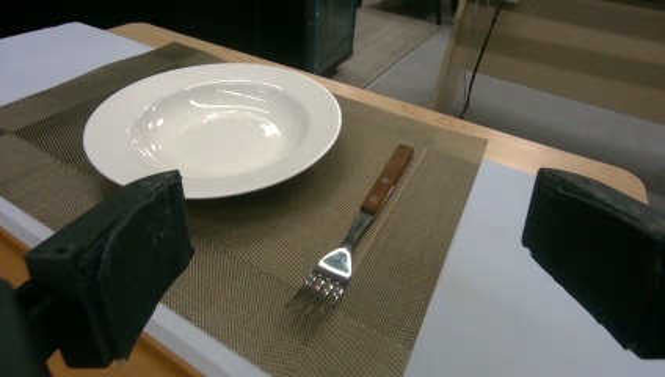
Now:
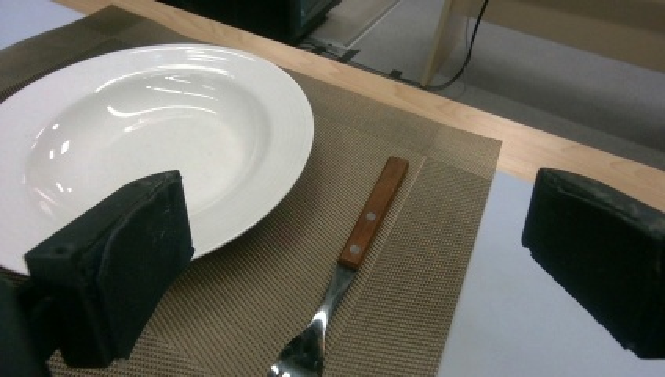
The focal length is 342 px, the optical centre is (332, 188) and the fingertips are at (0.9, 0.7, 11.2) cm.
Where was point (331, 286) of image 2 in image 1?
[356, 223]
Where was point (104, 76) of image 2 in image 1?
[188, 80]
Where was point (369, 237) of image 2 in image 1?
[384, 192]
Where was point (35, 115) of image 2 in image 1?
[139, 99]
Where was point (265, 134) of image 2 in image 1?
[305, 124]
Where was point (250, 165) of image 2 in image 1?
[289, 146]
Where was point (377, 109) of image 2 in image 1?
[387, 116]
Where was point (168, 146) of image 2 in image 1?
[231, 131]
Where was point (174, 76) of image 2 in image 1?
[239, 84]
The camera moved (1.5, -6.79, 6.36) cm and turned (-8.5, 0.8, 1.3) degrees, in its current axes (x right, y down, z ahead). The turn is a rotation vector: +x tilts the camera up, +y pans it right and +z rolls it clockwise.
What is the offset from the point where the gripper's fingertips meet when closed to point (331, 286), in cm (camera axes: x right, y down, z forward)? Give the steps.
Same point in image 1: (356, 223)
Lens distortion: small
With the camera's turn undone = (356, 223) rotated by (8.5, -0.8, -1.3) degrees = (351, 172)
Disparity in y = 172 - 286 = -114 px
Pixels from centre = 172 - 188 = -16 px
Depth = (focal length · move down - pixels from centre · move ahead) / disparity = (342 · (-6.79) - (-16) · 6.36) / (-114) = (-2322.18 - (-101.76)) / (-114) = -2220.42 / (-114) = 19.5 cm
Right of the camera = (x - centre x) · depth / focal length = (331 - 332) · 19.5 / 342 = -0.1 cm
Down from the camera = (y - centre y) · depth / focal length = (286 - 188) · 19.5 / 342 = 5.6 cm
From the fingertips = (right, down, depth) - fingertips = (-0.1, 5.6, 19.5) - (0.9, 0.7, 11.2) = (-1.0, 4.9, 8.3) cm
Is that point where the fingertips would close? no
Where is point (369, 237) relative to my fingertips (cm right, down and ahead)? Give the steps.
Same point in image 1: (384, 192)
Lens distortion: small
With the camera's turn undone = (384, 192) rotated by (8.5, -0.8, -1.3) degrees = (379, 140)
Disparity in y = 140 - 237 = -97 px
Pixels from centre = 140 - 188 = -48 px
Depth = (focal length · move down - pixels from centre · move ahead) / disparity = (342 · (-6.79) - (-48) · 6.36) / (-97) = (-2322.18 - (-305.28)) / (-97) = -2016.9 / (-97) = 20.8 cm
Right of the camera = (x - centre x) · depth / focal length = (369 - 332) · 20.8 / 342 = 2.3 cm
Down from the camera = (y - centre y) · depth / focal length = (237 - 188) · 20.8 / 342 = 3.0 cm
From the fingertips = (right, down, depth) - fingertips = (2.3, 3.0, 20.8) - (0.9, 0.7, 11.2) = (1.4, 2.3, 9.6) cm
Is that point where the fingertips would close? no
